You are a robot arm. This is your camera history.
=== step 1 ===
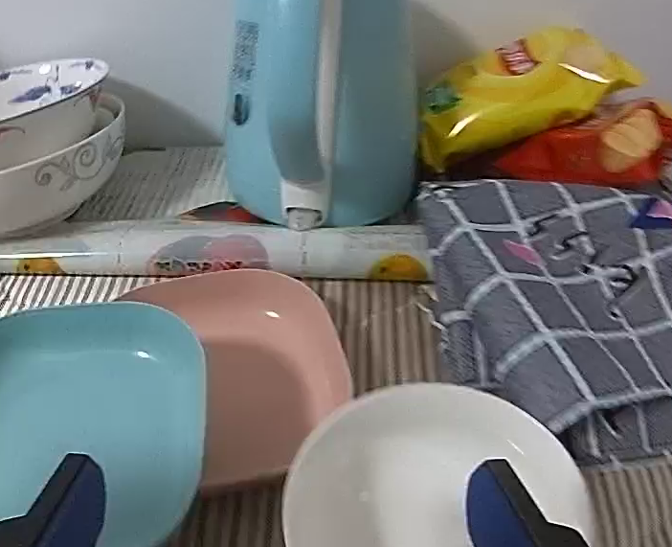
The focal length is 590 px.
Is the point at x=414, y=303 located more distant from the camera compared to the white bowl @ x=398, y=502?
Yes
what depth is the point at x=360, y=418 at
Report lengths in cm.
24.1 centimetres
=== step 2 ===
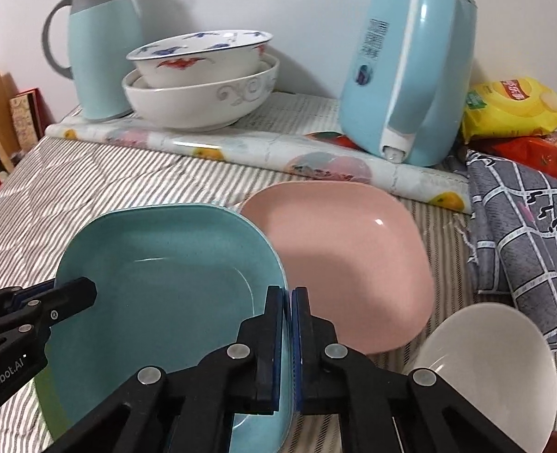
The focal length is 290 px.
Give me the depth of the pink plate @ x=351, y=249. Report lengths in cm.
22.8 centimetres
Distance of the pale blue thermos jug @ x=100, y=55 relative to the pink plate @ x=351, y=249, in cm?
40.1 centimetres
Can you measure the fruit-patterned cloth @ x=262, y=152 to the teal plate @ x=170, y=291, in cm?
16.3 centimetres
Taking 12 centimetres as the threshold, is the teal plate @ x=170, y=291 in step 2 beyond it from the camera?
Yes
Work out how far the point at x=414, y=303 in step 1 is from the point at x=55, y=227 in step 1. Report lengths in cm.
26.8 centimetres
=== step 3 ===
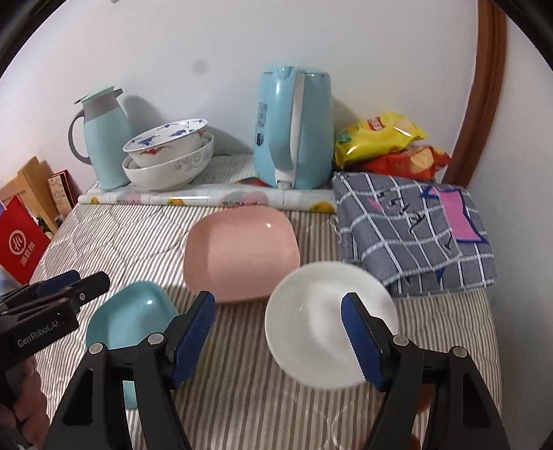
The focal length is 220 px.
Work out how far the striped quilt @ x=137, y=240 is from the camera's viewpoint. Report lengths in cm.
31.6 centimetres
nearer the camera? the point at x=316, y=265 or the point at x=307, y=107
The point at x=316, y=265
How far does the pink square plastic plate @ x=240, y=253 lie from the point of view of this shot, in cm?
29.6 centimetres
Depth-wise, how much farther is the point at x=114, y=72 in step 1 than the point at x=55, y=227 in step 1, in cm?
8.3 centimetres
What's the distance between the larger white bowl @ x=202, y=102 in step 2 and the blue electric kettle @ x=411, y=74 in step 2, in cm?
18.9 centimetres
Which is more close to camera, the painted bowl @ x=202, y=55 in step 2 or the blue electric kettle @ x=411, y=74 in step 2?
The blue electric kettle
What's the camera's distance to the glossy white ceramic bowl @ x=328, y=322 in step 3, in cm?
21.2 centimetres
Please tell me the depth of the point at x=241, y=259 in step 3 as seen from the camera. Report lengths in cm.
28.9 centimetres
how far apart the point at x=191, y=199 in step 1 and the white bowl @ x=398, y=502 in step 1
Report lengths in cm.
30.2 centimetres
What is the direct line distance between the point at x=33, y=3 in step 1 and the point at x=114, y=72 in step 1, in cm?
10.4 centimetres
